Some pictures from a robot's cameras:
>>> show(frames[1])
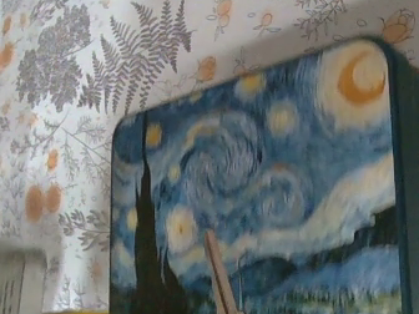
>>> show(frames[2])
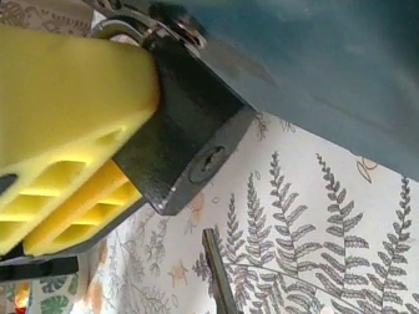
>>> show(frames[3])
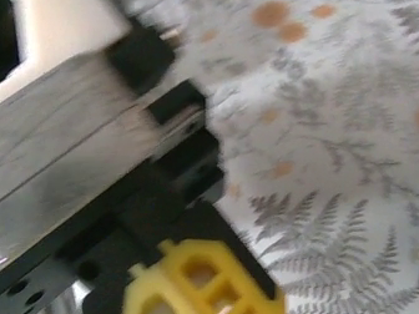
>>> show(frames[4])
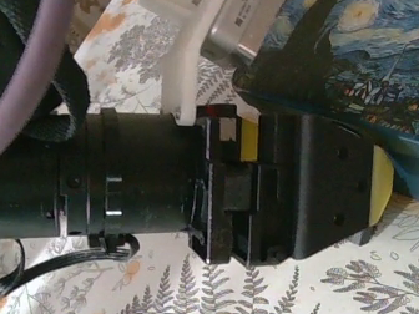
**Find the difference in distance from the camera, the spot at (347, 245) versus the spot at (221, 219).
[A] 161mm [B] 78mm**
B

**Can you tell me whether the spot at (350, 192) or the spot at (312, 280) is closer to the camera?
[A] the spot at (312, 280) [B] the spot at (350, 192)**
B

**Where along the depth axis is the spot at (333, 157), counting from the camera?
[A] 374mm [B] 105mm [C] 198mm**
C

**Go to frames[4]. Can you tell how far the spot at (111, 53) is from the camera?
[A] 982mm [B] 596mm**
B

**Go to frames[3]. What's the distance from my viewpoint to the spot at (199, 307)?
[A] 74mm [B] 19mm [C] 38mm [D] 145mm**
D

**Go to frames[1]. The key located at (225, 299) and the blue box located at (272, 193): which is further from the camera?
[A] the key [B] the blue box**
B

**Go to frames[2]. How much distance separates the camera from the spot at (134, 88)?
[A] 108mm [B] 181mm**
A

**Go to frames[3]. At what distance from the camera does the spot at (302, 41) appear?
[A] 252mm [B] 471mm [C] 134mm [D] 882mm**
B

